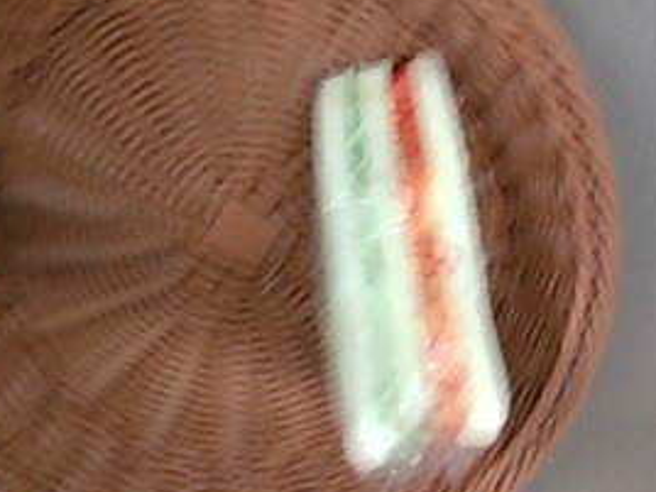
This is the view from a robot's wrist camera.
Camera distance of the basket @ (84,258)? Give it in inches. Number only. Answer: 15.5
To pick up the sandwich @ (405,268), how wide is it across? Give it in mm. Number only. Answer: 56
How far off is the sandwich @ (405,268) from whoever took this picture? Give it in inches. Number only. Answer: 12.4
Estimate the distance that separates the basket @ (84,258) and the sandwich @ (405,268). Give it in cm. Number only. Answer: 15.6
